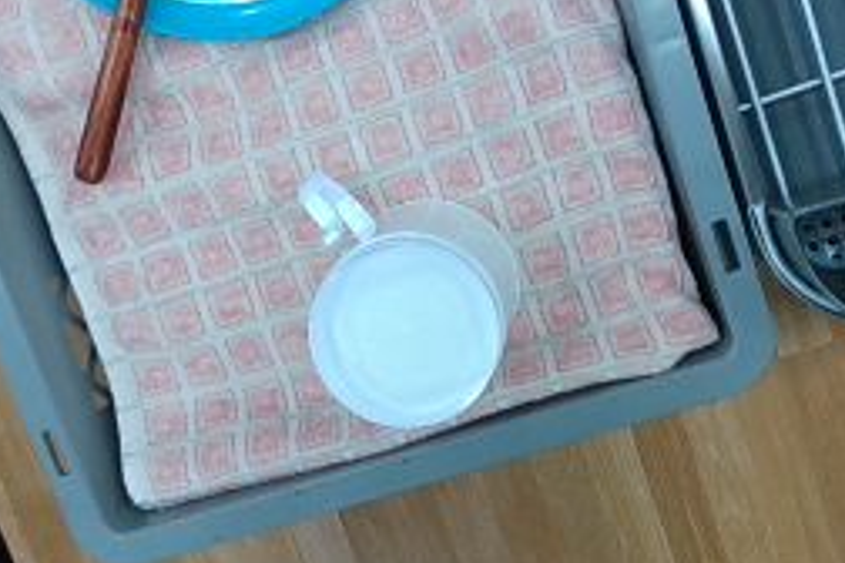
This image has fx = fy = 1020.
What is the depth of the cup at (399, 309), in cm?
34.7
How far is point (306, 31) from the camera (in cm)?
40.8
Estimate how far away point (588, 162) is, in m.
0.404
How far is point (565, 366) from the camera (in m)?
0.406
